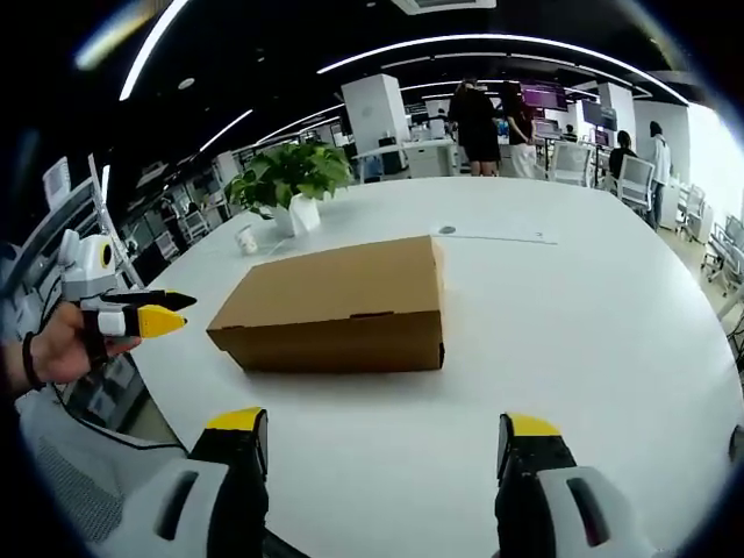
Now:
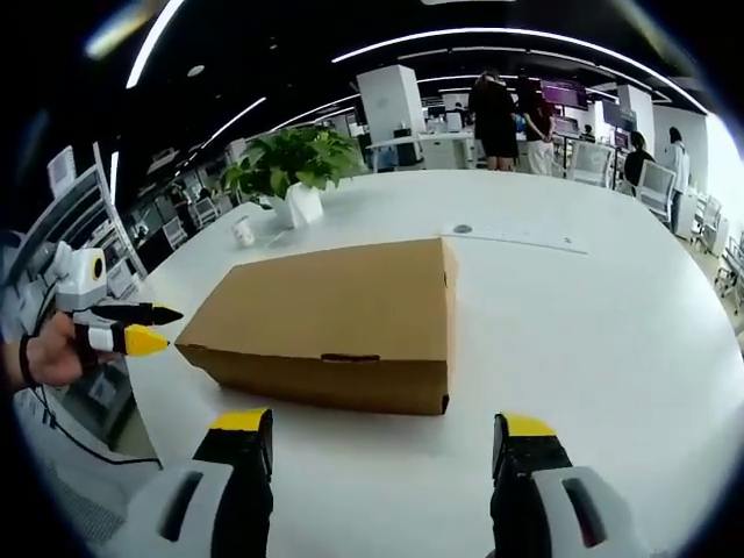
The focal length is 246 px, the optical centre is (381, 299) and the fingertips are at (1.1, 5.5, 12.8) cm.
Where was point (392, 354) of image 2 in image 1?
[398, 310]
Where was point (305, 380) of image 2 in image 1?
[319, 348]
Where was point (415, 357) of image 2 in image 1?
[415, 310]
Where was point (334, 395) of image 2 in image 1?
[344, 359]
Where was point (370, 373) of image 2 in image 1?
[377, 330]
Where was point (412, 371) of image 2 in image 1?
[413, 323]
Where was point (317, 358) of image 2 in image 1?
[345, 318]
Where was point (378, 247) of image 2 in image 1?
[376, 244]
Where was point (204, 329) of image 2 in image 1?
[237, 313]
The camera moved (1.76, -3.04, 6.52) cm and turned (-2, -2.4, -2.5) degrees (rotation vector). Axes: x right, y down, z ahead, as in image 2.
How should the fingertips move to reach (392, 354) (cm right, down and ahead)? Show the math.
Match in image 1: (398, 310)
Lens distortion: small
Corrected for the turn = (398, 310) rotated by (2, 2.4, 2.5) degrees = (408, 302)
Parallax in y = 302 − 354 = -52 px
Pixels from centre = 302 − 299 = 3 px
Depth = (focal length × move down − pixels from centre × move ahead) / parallax = (246 × (-3.04) − 3 × 6.52) / (-52) = (-747.84 − 19.56) / (-52) = -767.4 / (-52) = 14.8 cm
Right of the camera = (x − centre x) × depth / focal length = (392 − 381) × 14.8 / 246 = 0.7 cm
Down from the camera = (y − centre y) × depth / focal length = (354 − 299) × 14.8 / 246 = 3.3 cm
Offset = (right, down, depth) − fingertips = (0.7, 3.3, 14.8) − (1.1, 5.5, 12.8) = (-0.4, -2.2, 2.0) cm
Is that point where the fingertips would close? no
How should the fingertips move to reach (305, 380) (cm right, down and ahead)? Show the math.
Match in image 1: (319, 348)
Lens distortion: too large to triangulate
Depth ≈ 18.6 cm
Right of the camera ≈ -6.2 cm
Down from the camera ≈ 6.6 cm
Offset = (right, down, depth) − fingertips = (-6.2, 6.6, 18.6) − (1.1, 5.5, 12.8) = (-7.3, 1.1, 5.8) cm
Is that point where the fingertips would close? no
